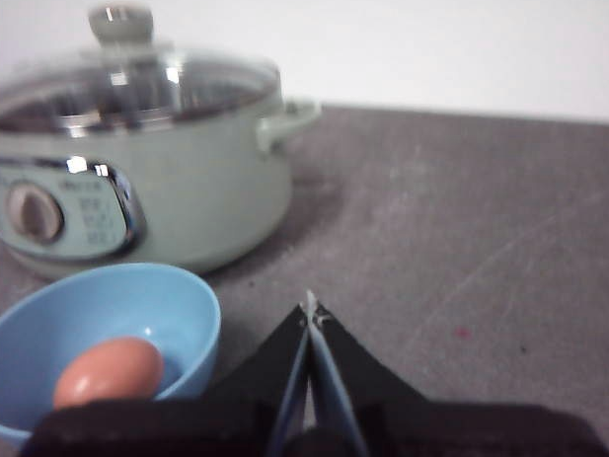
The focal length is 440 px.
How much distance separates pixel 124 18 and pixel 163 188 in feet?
0.462

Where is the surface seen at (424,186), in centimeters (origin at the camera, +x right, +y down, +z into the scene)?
(13.5, -4.8, 49.6)

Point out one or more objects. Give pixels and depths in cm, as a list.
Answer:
- egg (109, 370): 23.3 cm

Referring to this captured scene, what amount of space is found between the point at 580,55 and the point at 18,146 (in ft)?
2.289

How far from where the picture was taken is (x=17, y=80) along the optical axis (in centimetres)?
40.0

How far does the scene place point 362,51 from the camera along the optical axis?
2.424 feet

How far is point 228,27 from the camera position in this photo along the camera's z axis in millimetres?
792

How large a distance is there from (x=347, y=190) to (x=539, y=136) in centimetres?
30.9

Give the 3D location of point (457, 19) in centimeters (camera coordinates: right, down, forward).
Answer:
(22.8, -31.3, 66.5)

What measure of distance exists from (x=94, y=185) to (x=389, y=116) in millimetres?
535

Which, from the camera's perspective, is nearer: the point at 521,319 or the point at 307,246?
the point at 521,319

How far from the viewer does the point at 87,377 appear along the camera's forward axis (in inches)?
9.03

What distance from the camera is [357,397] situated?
3.17 inches

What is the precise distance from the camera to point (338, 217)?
1.446 feet

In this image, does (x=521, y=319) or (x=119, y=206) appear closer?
(x=119, y=206)

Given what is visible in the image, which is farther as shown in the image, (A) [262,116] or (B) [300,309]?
(A) [262,116]

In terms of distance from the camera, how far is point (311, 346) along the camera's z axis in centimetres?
11.4

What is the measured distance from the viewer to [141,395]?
23.7 cm
